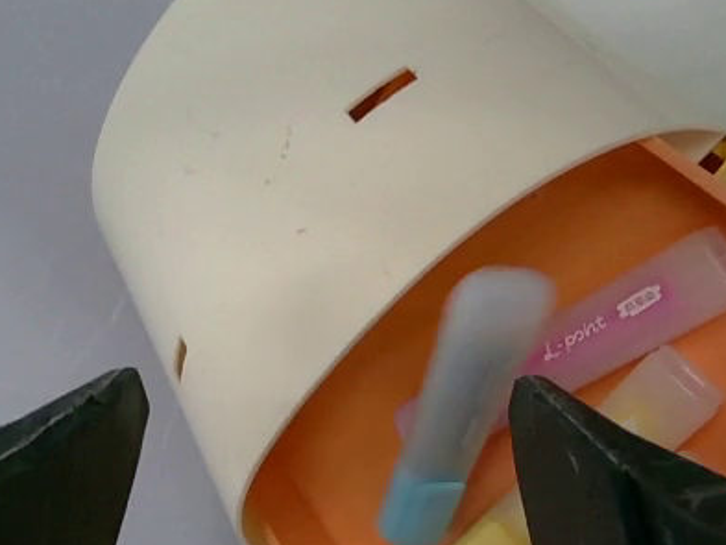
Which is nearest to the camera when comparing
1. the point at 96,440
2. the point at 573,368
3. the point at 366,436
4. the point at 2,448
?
the point at 2,448

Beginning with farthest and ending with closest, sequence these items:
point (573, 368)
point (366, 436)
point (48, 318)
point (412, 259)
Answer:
point (48, 318) > point (366, 436) > point (573, 368) > point (412, 259)

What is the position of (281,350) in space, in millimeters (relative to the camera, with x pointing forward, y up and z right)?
(207, -22, -23)

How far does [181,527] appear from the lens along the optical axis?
505 millimetres

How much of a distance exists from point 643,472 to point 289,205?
14.5cm

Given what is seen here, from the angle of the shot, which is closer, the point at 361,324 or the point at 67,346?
the point at 361,324

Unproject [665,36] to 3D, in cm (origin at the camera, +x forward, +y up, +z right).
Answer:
(41.1, 13.1, 16.8)

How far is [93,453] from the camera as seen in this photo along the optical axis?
124 mm

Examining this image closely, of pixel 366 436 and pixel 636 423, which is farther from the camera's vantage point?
pixel 366 436

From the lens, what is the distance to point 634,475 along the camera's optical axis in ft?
0.291

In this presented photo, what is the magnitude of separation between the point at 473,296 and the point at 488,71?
6.6 centimetres

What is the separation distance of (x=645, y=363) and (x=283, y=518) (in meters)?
0.143

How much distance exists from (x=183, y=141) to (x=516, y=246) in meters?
0.119

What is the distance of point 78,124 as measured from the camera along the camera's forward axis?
0.435 metres

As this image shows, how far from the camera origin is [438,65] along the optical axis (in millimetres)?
216

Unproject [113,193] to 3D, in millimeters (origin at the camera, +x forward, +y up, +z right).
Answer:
(286, 31, -99)

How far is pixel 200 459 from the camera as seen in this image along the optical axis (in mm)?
516

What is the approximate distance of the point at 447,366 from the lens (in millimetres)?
206

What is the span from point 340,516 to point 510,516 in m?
0.077

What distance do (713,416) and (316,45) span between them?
0.162 meters

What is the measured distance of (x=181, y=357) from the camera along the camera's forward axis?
25.4cm

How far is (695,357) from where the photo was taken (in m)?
0.203

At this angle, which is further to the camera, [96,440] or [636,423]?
[636,423]
